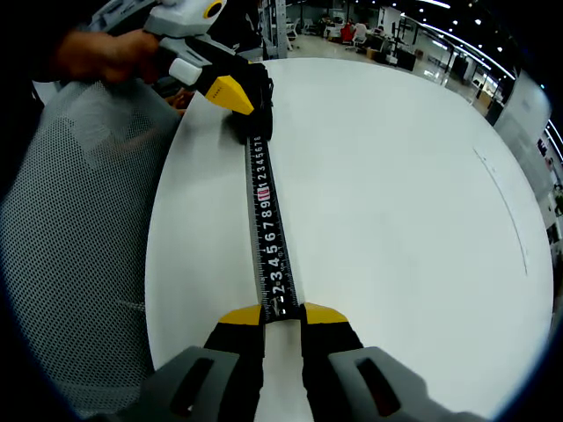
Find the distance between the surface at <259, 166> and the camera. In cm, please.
17
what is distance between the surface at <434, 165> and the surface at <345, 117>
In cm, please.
15
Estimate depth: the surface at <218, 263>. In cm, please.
14
